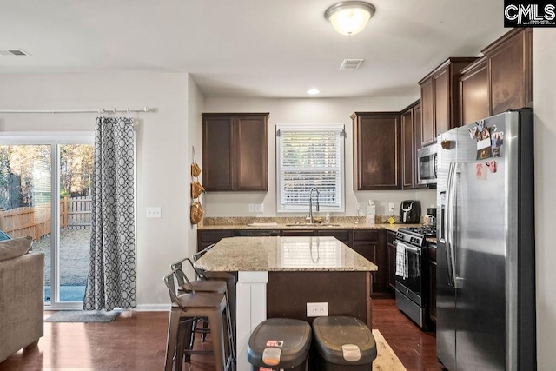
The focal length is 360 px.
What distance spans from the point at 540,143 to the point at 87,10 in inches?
127

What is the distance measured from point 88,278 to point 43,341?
0.81 m

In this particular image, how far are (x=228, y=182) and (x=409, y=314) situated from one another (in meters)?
2.76

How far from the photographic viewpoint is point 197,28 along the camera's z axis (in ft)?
10.0

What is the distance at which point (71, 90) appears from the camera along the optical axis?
4.18 m

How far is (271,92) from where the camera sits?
4992 millimetres

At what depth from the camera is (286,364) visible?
4.92 feet

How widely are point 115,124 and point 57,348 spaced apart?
7.60 ft

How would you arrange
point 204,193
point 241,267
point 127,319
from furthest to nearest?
point 204,193
point 127,319
point 241,267

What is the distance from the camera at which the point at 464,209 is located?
93.7 inches

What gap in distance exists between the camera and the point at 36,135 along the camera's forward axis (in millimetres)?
4195

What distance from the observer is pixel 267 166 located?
16.6ft

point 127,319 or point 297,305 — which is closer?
point 297,305

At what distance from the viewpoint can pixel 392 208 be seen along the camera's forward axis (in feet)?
17.2

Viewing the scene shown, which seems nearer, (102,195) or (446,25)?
(446,25)

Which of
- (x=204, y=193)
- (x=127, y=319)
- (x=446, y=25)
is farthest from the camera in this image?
(x=204, y=193)

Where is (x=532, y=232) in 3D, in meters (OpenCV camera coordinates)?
(1.43, 0.26, 2.00)

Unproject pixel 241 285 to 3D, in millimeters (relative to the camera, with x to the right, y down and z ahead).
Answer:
(-205, 555, 1982)

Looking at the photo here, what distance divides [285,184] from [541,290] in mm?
3646

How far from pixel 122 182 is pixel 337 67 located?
2.75 m

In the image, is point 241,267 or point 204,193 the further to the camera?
point 204,193

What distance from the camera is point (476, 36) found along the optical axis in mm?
3221

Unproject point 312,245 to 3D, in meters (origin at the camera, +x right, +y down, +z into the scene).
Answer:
(0.27, 0.48, 2.83)
